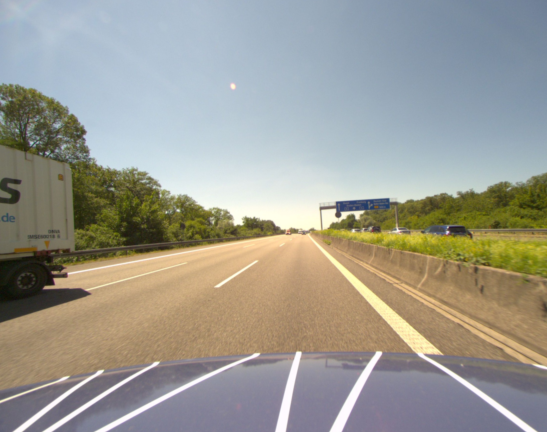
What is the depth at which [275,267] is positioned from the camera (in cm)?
1077

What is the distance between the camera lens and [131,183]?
211ft

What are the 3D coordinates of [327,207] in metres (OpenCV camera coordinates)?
(14.33, -2.24, 59.89)

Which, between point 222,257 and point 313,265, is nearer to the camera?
point 313,265

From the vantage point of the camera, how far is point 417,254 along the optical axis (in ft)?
18.2

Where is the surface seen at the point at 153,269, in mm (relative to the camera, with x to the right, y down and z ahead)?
(-5603, 2605, 11889)

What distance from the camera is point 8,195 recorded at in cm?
664

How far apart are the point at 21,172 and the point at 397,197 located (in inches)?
2477

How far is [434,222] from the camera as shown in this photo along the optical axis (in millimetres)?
43375

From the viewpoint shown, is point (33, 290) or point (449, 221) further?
point (449, 221)

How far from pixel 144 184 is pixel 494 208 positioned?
259 ft

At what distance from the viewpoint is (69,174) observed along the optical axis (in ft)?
27.1

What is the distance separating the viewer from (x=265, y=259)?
14.1 meters

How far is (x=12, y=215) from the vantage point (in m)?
6.67

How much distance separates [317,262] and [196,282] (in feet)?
20.0

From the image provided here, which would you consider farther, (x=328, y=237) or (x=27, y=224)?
(x=328, y=237)

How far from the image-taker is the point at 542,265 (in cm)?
298

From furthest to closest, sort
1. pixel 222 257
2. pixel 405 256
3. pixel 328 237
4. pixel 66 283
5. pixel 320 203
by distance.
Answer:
pixel 320 203 > pixel 328 237 > pixel 222 257 > pixel 66 283 > pixel 405 256

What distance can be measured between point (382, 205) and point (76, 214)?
2347 inches

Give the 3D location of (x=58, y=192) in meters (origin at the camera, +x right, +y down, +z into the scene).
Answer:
(-6.22, -0.64, 7.82)

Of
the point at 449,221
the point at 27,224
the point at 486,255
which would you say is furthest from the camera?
the point at 449,221

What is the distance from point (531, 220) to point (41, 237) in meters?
40.0

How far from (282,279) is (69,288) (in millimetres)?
6929
